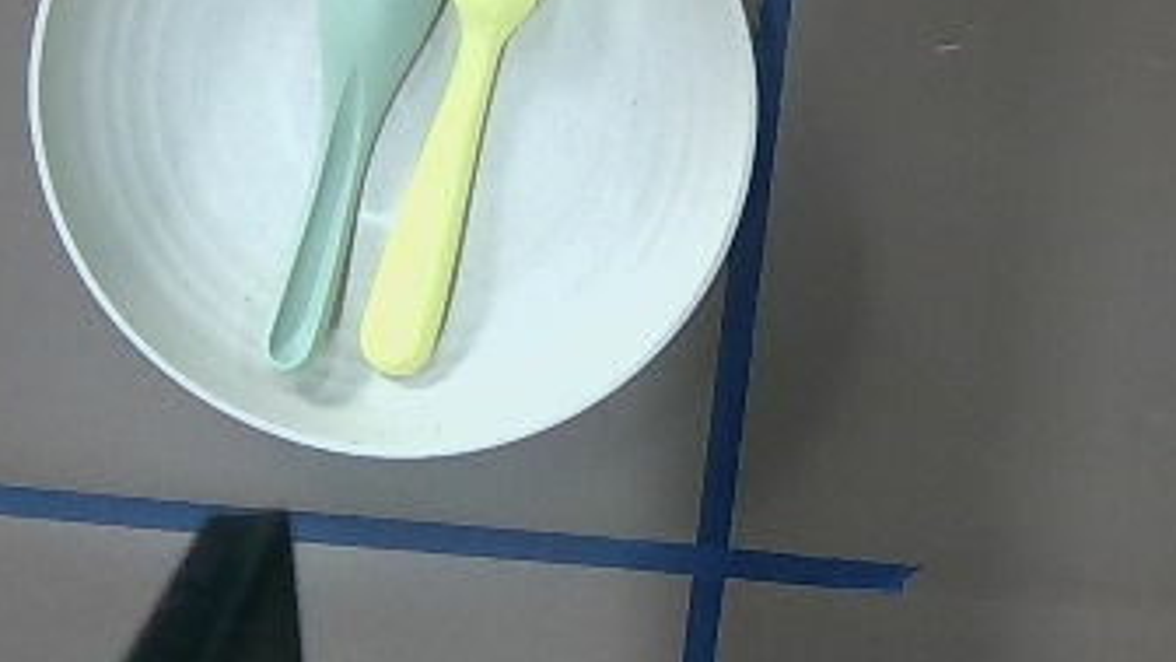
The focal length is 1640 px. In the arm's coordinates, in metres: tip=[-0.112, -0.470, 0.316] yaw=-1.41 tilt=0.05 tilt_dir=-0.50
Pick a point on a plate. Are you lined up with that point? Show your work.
Plate: at (180, 92)
Where the gripper would land: (700, 114)
Error right in the picture: about -0.146 m
Error up in the picture: about 0.007 m
Picture right, in the arm's axes = (cos(yaw), sin(yaw)) = (cos(-1.41), sin(-1.41)) = (0.160, -0.987)
Picture up, in the arm's axes = (-sin(yaw), cos(yaw)) = (0.987, 0.160)
Move = error right * picture right + error up * picture up = -0.146 * (0.160, -0.987) + 0.007 * (0.987, 0.160) = (-0.016, 0.145) m
Goal = tip + move = (-0.112, -0.470) + (-0.016, 0.145) = (-0.128, -0.325) m
Distance to move = sqrt((-0.016)^2 + 0.145^2) = 0.146 m
Lined up (within 0.02 m)? 0.146 >= 0.02, so no
